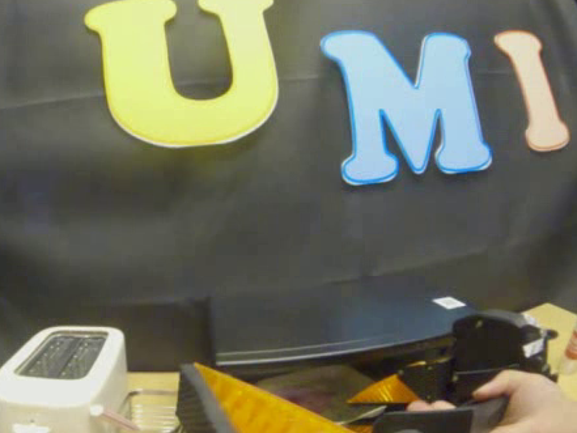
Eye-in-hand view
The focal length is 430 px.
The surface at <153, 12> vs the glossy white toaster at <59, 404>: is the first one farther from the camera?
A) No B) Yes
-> B
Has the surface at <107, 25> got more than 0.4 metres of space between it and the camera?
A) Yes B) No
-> A
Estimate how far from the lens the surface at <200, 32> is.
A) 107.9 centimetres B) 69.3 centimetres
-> B
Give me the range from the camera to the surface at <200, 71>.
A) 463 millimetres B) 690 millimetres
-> B
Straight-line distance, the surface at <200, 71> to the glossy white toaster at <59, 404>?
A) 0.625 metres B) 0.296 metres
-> A
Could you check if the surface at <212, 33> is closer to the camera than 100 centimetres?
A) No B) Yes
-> B
